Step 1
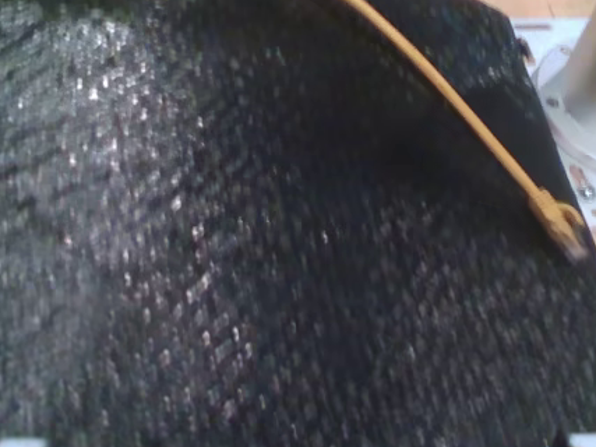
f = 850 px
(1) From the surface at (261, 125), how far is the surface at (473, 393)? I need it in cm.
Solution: 17.5
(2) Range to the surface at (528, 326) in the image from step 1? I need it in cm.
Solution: 39.7
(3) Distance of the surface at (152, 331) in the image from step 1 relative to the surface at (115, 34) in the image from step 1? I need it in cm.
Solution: 18.4
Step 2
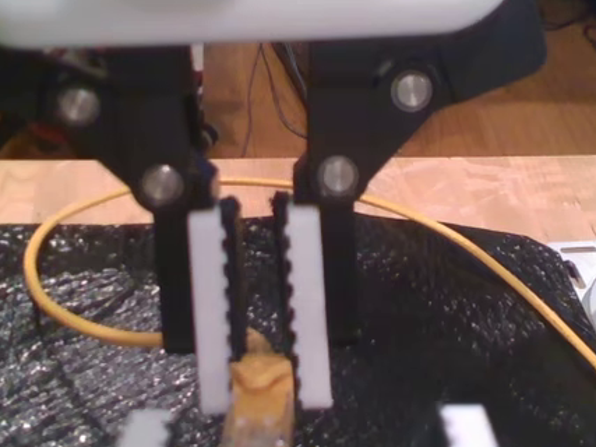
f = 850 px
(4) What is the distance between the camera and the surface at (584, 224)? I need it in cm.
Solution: 69.0
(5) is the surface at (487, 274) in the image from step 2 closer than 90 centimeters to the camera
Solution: yep
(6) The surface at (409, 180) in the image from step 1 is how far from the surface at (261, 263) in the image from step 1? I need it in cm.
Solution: 9.6
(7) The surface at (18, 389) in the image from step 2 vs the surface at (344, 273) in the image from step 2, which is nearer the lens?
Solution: surface at (344, 273) in the image from step 2
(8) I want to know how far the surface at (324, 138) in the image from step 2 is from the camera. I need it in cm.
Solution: 14.6
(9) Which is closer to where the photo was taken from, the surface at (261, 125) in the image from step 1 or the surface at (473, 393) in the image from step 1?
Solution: surface at (473, 393) in the image from step 1
